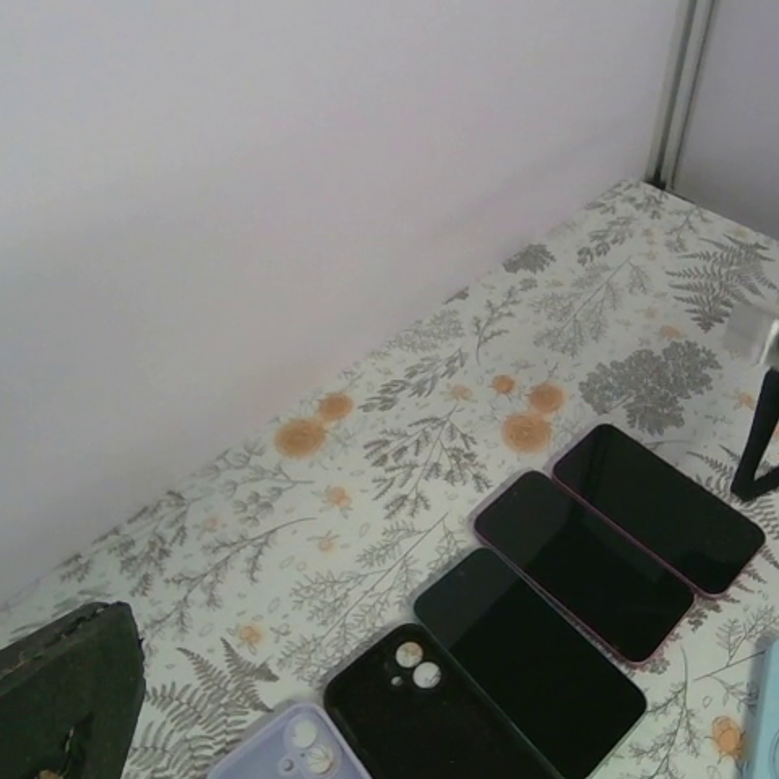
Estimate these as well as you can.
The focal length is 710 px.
- Distance of the light blue case located at <294, 747> from the gripper fingertips?
- 14.6in.
- distance from fingertips to the magenta phone located at <572, 552>?
- 15.7in.
- Compute the x-y correction (tool frame, no approach) needed to point the gripper at the black case located at <432, 734>.
- Left by 0.8in, down by 11.1in.
- Quick one: depth of the black case located at <432, 734>?
- 16.0in.
